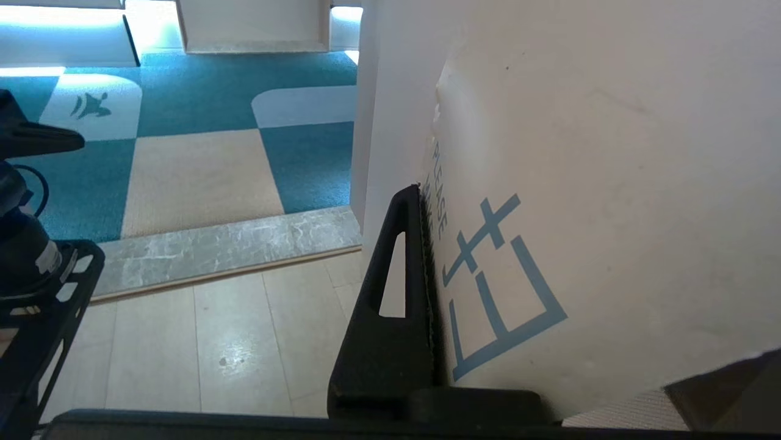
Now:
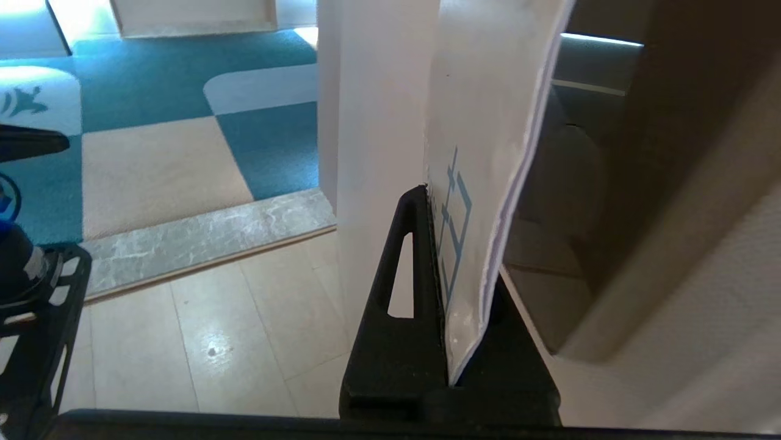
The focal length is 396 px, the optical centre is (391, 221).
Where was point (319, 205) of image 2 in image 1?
[347, 223]
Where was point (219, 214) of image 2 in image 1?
[249, 224]
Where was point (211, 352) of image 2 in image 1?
[222, 361]
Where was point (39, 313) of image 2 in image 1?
[43, 307]
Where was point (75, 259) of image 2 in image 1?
[89, 257]
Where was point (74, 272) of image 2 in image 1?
[86, 269]
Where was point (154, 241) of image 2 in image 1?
[184, 244]
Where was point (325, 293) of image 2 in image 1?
[343, 314]
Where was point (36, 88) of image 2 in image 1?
[104, 94]
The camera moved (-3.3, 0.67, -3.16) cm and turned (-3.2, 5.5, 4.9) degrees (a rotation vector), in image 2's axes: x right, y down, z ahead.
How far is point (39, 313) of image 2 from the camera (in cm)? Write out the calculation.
In image 1: (43, 307)
Lens distortion: small
With the camera's turn undone = (43, 307) rotated by (3.2, -5.5, -4.9) degrees = (-16, 325)
Shift in x = -16 - 39 = -55 px
Pixels from centre = -16 - 391 = -407 px
Depth = (focal length * move right - pixels from centre * move ahead) / shift = (396 * (-3.3) - (-407) * (-3.16)) / (-55) = (-1306.8 - 1286.12) / (-55) = -2592.92 / (-55) = 47.1 cm
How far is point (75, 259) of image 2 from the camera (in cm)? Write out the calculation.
In image 1: (89, 257)
Lens distortion: small
With the camera's turn undone = (89, 257) rotated by (3.2, -5.5, -4.9) degrees = (30, 266)
Shift in x = 30 - 75 = -45 px
Pixels from centre = 30 - 391 = -361 px
Depth = (focal length * move right - pixels from centre * move ahead) / shift = (396 * (-3.3) - (-361) * (-3.16)) / (-45) = (-1306.8 - 1140.76) / (-45) = -2447.56 / (-45) = 54.4 cm
